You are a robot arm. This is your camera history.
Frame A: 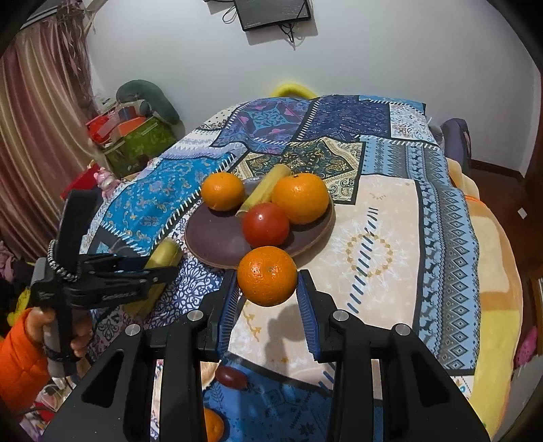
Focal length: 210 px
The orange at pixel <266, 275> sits 10 centimetres from the camera.
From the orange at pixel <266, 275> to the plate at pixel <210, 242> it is 17 centimetres.
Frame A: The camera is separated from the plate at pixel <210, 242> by 26 centimetres.
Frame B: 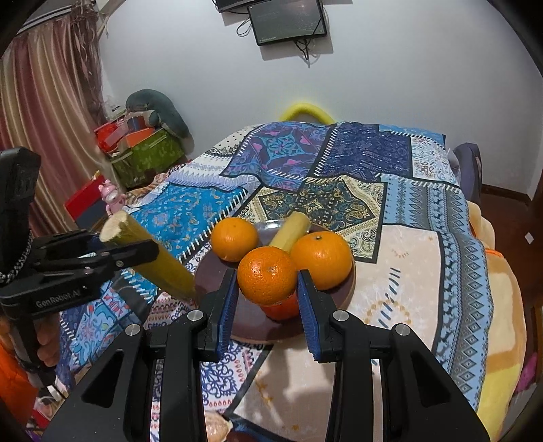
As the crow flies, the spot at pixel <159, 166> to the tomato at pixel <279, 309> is 149 centimetres.
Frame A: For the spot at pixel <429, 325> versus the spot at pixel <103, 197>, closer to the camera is the spot at pixel <429, 325>.
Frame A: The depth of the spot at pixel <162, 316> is 21 centimetres.
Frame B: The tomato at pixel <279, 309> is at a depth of 18 centimetres.
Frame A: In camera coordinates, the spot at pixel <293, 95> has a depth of 110 centimetres.
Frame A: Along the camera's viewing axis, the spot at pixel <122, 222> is 34 centimetres out.
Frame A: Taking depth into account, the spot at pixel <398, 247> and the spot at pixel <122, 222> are 45 centimetres apart.
